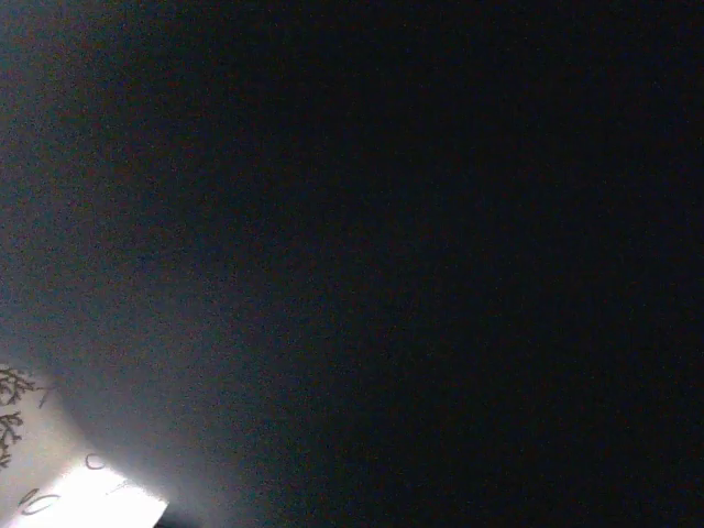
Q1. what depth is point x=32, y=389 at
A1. It's roughly 0.069 m from the lens.

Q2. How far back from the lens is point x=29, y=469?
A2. The camera is 0.070 m from point x=29, y=469.

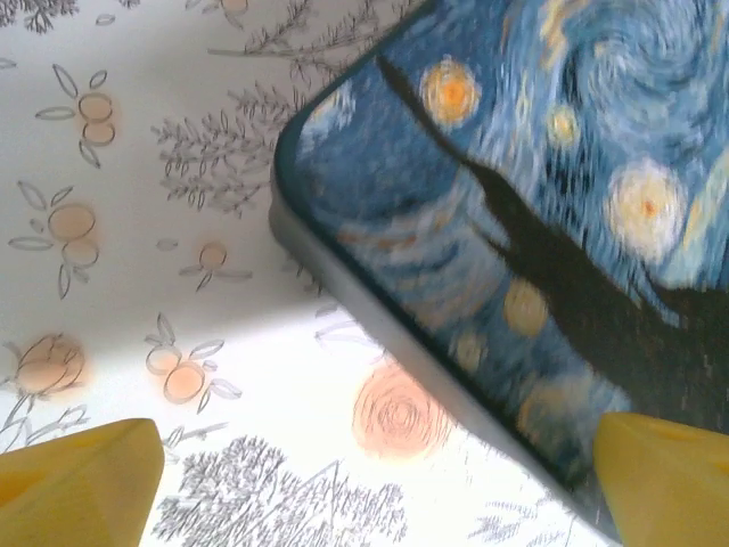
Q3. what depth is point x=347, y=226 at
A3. It's roughly 0.083 m from the lens.

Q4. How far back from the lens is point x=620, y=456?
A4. The camera is 0.085 m from point x=620, y=456.

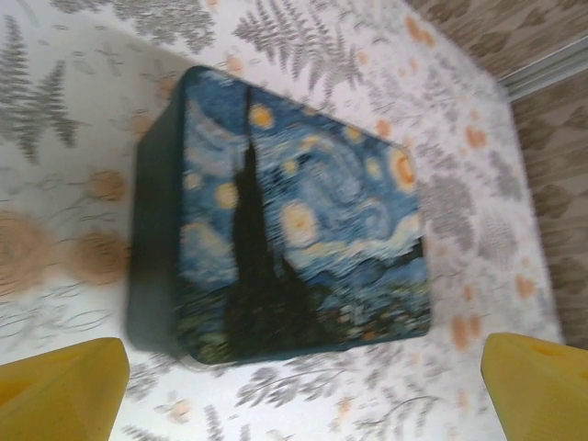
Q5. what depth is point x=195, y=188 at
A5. It's roughly 0.143 m from the lens.

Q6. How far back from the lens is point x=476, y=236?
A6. The camera is 0.476 m from point x=476, y=236.

